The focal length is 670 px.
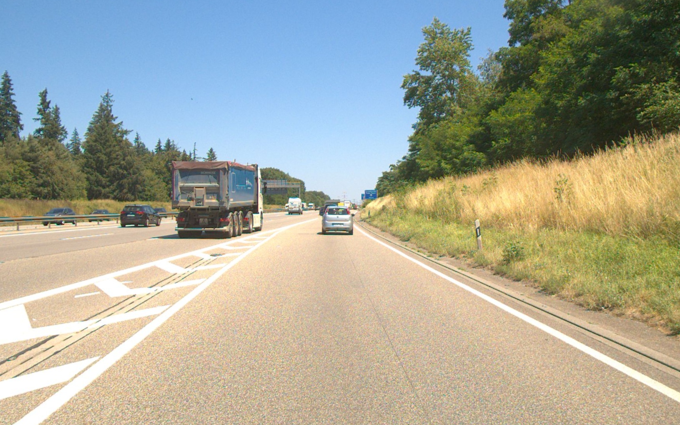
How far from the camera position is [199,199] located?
28647 mm

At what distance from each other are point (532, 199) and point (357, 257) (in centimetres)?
561

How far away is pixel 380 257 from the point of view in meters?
18.4

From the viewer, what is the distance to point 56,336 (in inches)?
300

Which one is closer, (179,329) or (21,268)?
(179,329)

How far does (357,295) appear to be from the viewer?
11052 millimetres

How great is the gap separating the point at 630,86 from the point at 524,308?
18766 millimetres

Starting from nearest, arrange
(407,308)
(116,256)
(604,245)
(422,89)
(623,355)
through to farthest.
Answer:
(623,355), (407,308), (604,245), (116,256), (422,89)

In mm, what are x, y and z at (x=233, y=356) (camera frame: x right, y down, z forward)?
(-1062, 1367, 6713)

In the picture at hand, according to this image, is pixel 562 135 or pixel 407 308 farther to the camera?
pixel 562 135

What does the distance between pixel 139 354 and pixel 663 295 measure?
6.31 metres

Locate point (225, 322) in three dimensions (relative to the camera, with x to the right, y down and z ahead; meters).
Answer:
(-1.43, 1.31, 8.43)

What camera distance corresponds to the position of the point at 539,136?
3400 cm

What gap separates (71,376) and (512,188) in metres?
20.4

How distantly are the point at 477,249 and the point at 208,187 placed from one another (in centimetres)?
1403

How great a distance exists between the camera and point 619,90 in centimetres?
2671

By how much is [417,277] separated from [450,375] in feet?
25.4

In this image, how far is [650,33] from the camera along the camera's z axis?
2658cm

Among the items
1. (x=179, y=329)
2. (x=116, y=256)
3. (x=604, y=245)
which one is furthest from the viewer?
(x=116, y=256)

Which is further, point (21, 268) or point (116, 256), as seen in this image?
point (116, 256)

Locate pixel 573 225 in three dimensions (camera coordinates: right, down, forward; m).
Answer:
(5.40, 0.29, 15.59)

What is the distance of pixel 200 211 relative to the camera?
2942 cm

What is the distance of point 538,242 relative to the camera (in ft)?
51.9
